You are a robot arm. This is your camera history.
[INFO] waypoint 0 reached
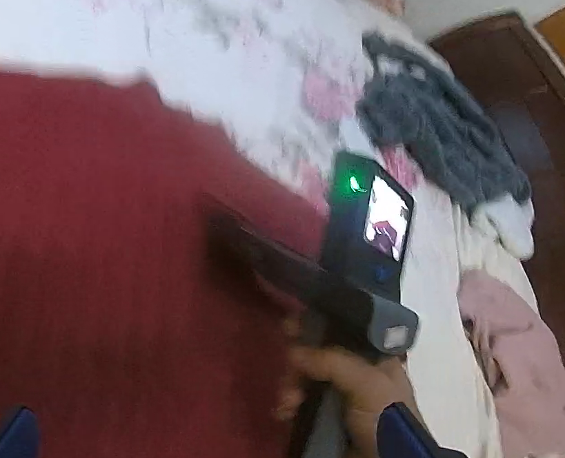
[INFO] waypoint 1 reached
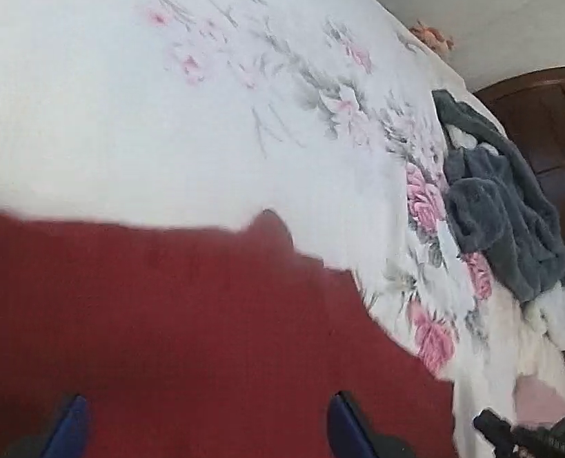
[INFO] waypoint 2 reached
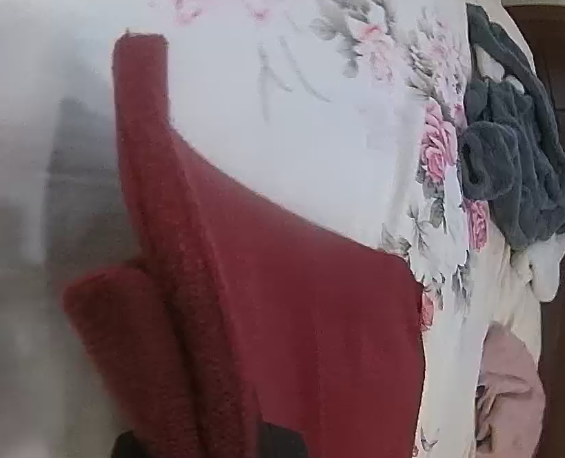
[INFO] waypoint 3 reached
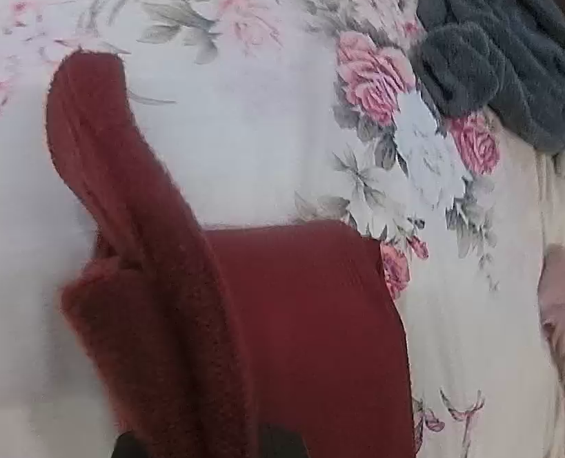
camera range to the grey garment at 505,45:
60.0 cm
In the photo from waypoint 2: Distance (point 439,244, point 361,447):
30.5 cm
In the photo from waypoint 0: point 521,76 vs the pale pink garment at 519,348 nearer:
The pale pink garment at 519,348
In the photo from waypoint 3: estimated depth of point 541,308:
62.7 cm
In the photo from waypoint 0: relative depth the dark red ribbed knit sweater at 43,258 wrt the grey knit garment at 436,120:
-67.1 cm
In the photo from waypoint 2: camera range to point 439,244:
55.7 cm
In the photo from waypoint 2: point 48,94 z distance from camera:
18.6 cm
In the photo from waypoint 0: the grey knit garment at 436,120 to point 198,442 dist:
88.8 cm
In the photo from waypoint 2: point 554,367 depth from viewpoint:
105.7 cm
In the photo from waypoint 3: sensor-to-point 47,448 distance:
24.2 cm
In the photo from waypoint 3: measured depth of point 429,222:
49.7 cm
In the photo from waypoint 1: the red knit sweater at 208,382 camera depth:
22.7 cm
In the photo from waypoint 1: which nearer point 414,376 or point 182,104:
Point 182,104
